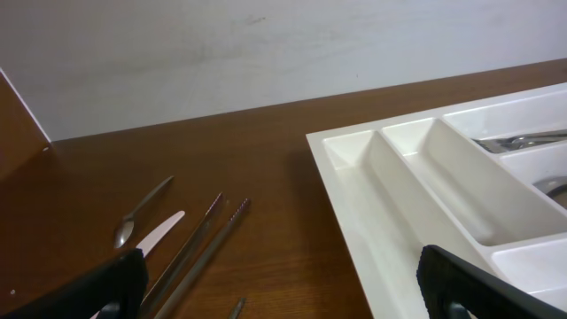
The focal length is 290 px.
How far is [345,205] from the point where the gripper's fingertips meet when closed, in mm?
187

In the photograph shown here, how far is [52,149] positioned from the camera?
2.030ft

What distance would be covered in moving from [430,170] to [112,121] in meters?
0.63

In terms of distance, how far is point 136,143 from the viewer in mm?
572

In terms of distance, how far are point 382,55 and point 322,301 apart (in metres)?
0.49

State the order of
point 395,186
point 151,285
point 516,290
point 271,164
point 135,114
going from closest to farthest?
1. point 516,290
2. point 151,285
3. point 395,186
4. point 271,164
5. point 135,114

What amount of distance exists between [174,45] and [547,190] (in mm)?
608

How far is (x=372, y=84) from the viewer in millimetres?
602

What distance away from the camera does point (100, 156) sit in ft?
1.82

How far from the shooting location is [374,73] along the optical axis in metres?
0.59

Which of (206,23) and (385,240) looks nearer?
(385,240)

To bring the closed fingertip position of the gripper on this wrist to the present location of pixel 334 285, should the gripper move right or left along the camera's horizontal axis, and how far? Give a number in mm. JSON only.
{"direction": "right", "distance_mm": 46}

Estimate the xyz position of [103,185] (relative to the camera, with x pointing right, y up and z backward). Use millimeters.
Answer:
(-296, -41, -465)

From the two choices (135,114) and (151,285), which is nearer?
(151,285)

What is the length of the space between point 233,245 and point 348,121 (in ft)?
0.99

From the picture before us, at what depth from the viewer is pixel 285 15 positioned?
1.740 feet

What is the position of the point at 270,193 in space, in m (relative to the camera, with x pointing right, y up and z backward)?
(-0.019, -0.044, -0.382)

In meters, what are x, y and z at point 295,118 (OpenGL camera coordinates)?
(0.020, 0.081, -0.552)

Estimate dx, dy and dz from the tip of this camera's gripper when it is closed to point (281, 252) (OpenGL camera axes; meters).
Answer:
(-0.003, -0.063, -0.207)

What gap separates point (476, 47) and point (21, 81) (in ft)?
3.02

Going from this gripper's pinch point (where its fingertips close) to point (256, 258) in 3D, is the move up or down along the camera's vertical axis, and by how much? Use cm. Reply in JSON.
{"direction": "down", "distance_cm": 6.9}

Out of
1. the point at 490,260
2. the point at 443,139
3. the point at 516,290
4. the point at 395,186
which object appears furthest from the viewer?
the point at 443,139

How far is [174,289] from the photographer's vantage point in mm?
283

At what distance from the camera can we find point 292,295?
0.26 meters

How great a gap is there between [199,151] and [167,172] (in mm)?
68

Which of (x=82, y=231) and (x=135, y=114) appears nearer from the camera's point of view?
(x=82, y=231)

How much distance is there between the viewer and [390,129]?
15.13 inches
